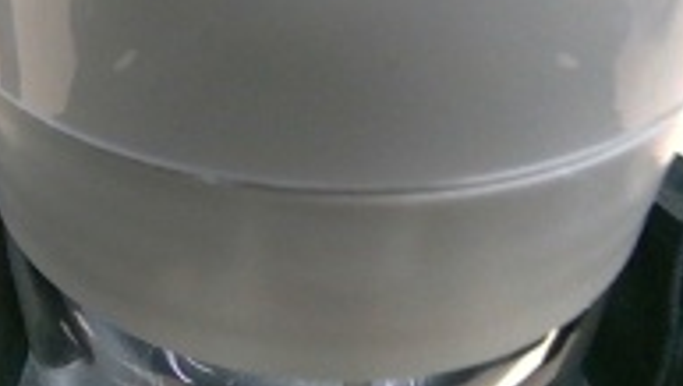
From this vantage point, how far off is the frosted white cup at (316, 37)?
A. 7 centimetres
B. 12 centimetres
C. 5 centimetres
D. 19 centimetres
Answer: C
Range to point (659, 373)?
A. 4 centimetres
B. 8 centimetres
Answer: B
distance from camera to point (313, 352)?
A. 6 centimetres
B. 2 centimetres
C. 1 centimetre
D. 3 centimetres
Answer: A
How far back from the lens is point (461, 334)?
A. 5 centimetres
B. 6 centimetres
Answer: B
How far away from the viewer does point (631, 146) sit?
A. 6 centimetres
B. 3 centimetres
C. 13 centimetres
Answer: A
